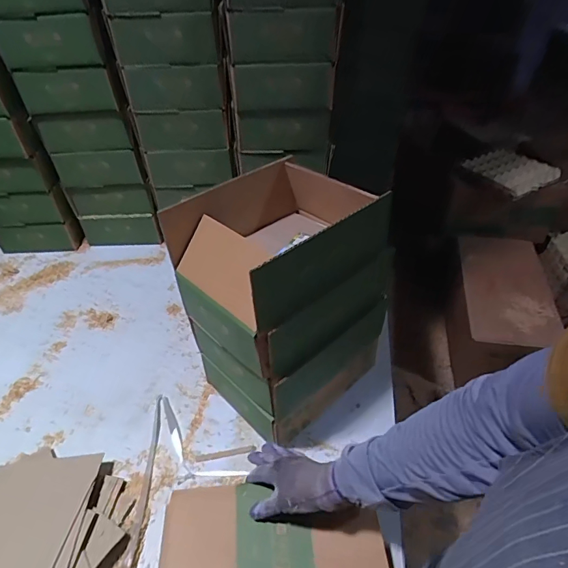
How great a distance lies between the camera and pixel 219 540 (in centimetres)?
57.5

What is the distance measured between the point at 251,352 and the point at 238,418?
228mm

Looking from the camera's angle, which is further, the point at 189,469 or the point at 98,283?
the point at 98,283

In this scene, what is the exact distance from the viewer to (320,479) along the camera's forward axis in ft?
1.695

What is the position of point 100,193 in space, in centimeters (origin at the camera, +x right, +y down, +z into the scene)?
(-45.4, -22.3, 107.8)

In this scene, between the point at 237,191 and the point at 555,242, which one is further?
the point at 555,242

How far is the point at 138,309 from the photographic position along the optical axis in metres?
0.970

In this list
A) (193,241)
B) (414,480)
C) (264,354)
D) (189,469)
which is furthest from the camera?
(189,469)

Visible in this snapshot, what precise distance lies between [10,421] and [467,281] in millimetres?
1428

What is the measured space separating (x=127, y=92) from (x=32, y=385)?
2.018 ft

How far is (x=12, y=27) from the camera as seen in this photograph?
0.828 m

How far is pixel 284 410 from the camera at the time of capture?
62.9 cm

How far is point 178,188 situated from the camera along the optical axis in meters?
1.063

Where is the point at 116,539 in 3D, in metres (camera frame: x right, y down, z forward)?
(-0.228, 0.346, 0.591)

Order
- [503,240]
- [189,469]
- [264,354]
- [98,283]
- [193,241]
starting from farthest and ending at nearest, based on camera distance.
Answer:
[503,240] > [98,283] > [189,469] > [193,241] > [264,354]

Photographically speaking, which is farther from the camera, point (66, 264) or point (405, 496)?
point (66, 264)

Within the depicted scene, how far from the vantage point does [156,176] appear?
1035 mm

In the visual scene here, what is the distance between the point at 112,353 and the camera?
2.885ft

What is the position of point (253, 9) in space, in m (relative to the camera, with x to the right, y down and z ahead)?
(-0.054, -0.492, 0.780)

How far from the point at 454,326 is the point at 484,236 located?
382 mm

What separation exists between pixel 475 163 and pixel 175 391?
4.714ft

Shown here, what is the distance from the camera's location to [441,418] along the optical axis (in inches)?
17.53

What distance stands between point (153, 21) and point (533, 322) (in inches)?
56.18
